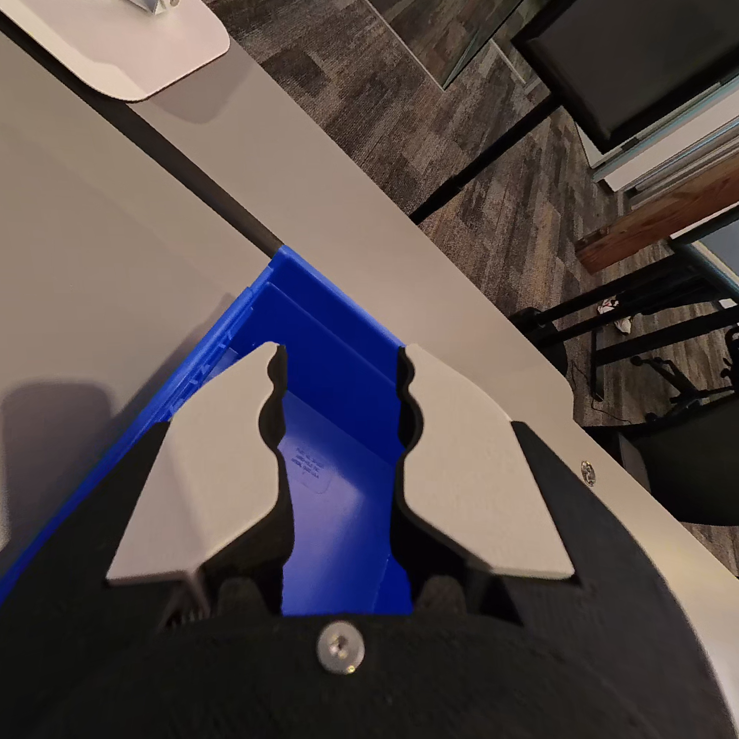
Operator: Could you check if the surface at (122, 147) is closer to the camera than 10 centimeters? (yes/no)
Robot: No
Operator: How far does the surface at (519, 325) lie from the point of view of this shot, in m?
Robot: 0.837 meters
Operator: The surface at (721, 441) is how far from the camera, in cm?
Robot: 90.0 centimeters
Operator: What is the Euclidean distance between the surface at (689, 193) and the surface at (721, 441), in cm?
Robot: 201.5 centimeters
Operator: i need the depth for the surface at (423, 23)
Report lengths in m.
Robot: 2.480 meters
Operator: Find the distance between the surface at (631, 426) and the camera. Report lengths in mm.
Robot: 956 millimeters
